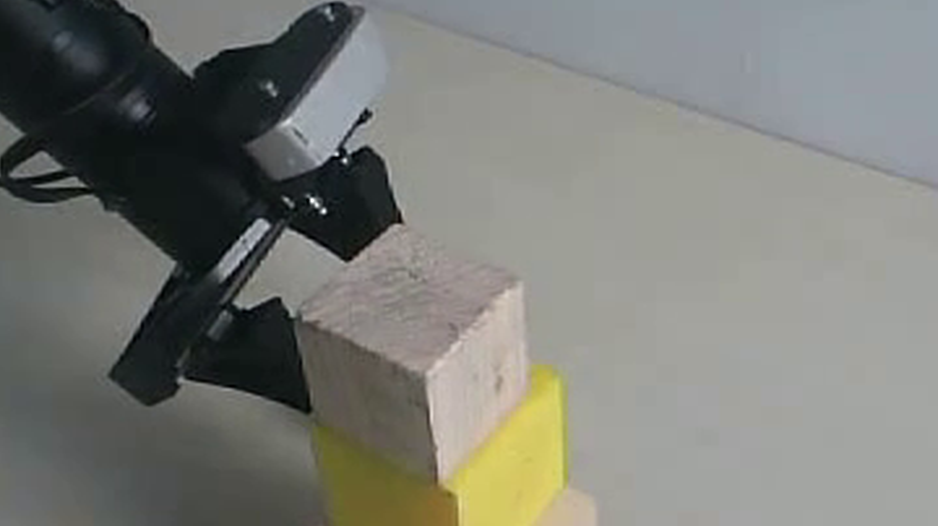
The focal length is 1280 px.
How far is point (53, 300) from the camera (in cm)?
67.1
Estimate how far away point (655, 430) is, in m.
0.605
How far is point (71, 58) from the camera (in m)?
0.442
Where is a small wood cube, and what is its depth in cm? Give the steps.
Location: (412, 334)
Edge pixels: (319, 294), (514, 404)
Apparent span = √((514 - 319)² + (404 - 294)²) = 224 px
Physical span ≈ 7.0 cm
Distance = focal length × physical span / apparent span = 1280 × 7.0 / 224 = 40.0 cm
